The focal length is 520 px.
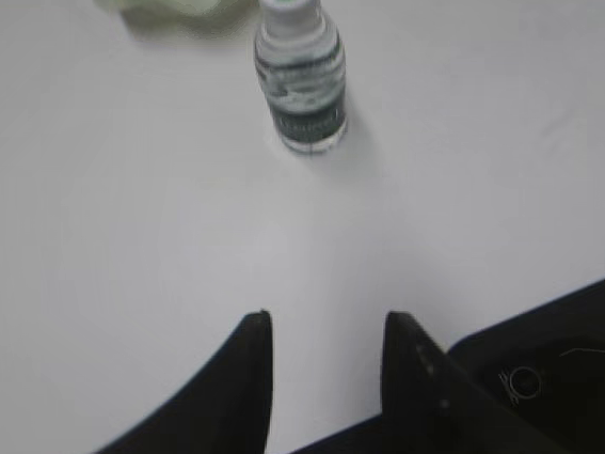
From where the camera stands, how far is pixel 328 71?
0.32m

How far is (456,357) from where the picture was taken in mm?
371

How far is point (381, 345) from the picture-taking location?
1.236 ft

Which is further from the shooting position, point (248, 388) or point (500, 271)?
point (500, 271)

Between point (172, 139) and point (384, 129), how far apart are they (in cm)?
17.6

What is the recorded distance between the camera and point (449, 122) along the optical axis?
418mm

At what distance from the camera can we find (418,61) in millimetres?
435

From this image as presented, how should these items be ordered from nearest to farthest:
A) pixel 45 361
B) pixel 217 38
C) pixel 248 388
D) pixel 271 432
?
pixel 248 388
pixel 271 432
pixel 45 361
pixel 217 38

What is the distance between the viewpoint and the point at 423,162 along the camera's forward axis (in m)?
0.41

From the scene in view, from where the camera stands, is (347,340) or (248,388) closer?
(248,388)

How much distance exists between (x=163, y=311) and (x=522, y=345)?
0.856 ft

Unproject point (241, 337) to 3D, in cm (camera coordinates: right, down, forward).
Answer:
(-1.2, 2.2, 10.4)

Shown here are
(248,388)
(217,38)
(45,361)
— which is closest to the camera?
(248,388)

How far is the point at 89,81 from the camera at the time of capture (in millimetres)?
461

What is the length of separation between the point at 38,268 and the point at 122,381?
11.3cm

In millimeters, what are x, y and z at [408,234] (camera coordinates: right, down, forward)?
(80, 6, 396)

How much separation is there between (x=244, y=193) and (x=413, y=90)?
0.16 m

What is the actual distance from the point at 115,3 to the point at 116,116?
91 millimetres

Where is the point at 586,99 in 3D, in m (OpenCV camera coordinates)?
(0.225, -0.101, 0.411)

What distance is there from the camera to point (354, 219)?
1.325ft

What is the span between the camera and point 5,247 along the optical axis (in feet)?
1.40

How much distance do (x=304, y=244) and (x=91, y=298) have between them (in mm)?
167
